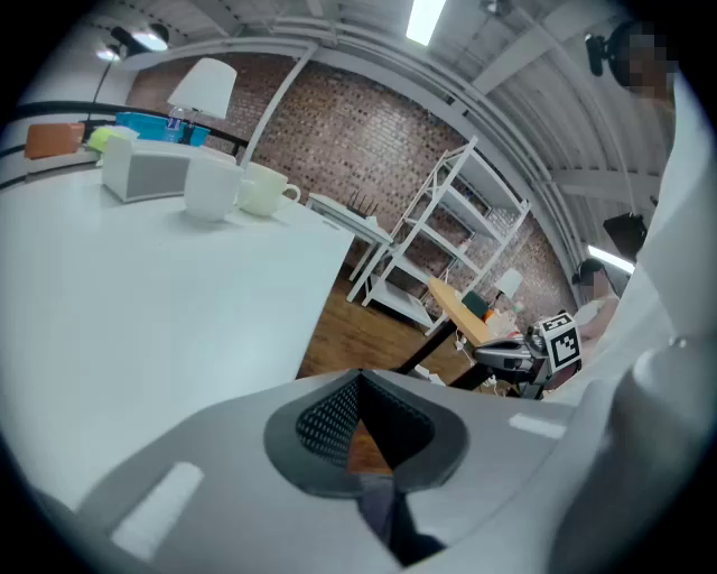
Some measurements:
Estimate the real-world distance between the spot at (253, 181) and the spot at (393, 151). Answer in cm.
Best guess: 202.0 cm.
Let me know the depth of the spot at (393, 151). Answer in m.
The camera is 1.673 m from the spot at (393, 151).
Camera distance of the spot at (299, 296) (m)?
The depth is 0.215 m.
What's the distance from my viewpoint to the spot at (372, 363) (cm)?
Close to 115.7 cm.
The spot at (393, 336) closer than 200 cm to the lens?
yes
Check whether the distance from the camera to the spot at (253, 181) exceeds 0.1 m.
yes
